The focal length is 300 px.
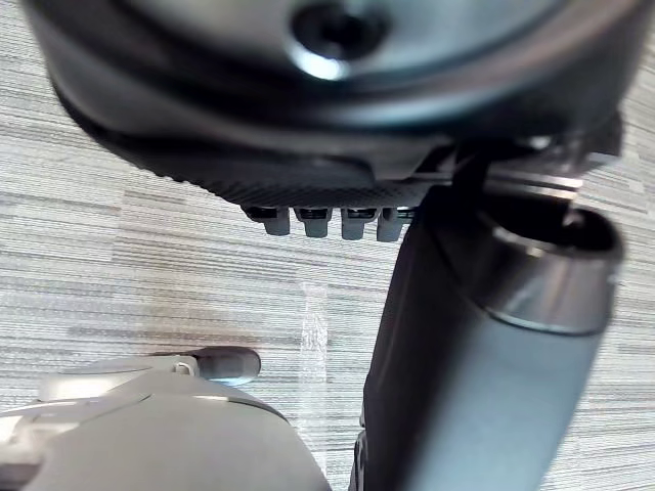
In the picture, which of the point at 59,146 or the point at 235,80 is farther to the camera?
the point at 59,146

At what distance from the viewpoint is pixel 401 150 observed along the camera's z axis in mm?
54

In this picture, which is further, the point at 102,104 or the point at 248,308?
the point at 248,308

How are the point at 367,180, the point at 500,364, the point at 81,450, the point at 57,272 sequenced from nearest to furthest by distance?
the point at 500,364
the point at 367,180
the point at 81,450
the point at 57,272

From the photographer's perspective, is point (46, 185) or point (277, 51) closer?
point (277, 51)

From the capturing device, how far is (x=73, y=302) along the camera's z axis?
1.545ft

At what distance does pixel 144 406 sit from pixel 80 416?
28 mm

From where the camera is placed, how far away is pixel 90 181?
19.46 inches

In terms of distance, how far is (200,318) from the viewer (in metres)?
0.51

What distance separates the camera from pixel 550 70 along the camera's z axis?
3.9 centimetres

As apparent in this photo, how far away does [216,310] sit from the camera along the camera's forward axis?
1.712 feet

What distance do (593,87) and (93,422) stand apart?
0.685 feet

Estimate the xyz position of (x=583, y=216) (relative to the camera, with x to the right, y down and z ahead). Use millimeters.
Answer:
(38, -7, 48)

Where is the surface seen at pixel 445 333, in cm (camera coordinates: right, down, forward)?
(1.5, 1.1, 4.4)

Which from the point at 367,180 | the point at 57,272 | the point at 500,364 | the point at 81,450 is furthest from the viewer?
the point at 57,272

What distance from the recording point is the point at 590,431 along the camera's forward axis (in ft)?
2.41

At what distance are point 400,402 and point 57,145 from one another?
2.210ft

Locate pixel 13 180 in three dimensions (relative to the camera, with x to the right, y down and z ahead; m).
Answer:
(-0.511, -0.127, 0.465)

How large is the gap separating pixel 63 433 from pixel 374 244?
0.54m

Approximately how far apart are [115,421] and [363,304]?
47.9cm

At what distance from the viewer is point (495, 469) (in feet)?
0.14

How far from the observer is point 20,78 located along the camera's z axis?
1.580ft

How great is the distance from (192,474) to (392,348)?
0.12 metres
